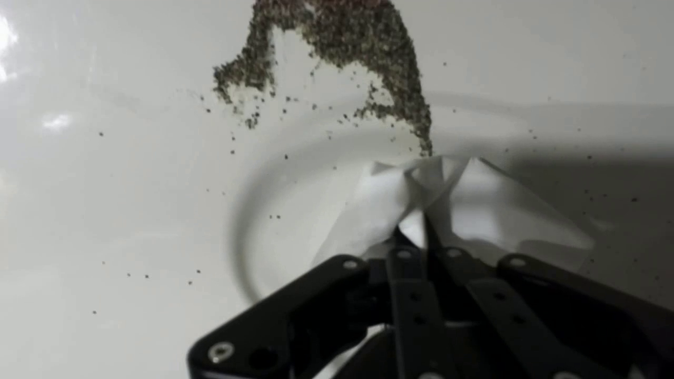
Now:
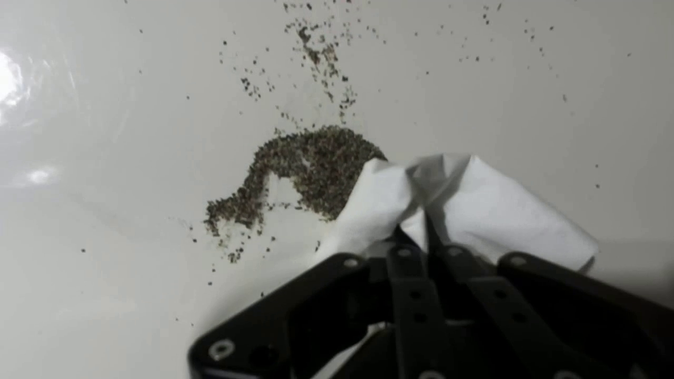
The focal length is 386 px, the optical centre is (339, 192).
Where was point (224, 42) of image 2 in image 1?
out of view
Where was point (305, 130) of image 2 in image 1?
out of view
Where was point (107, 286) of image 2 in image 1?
[133, 167]
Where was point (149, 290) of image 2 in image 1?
[175, 167]
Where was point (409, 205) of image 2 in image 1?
moved
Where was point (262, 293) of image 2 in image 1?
[287, 157]
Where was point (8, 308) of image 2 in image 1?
[47, 198]
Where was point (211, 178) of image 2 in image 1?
[211, 41]
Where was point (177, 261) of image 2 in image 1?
[196, 134]
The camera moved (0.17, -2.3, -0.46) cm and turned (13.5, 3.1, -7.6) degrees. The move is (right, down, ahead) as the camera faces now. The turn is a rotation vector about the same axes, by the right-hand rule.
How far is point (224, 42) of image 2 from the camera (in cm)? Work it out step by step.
Match in image 1: out of view, so can't triangulate
Depth by eye ≈ 16.1 cm
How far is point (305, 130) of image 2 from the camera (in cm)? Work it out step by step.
Match in image 1: out of view, so can't triangulate
Depth by eye ≈ 16.7 cm
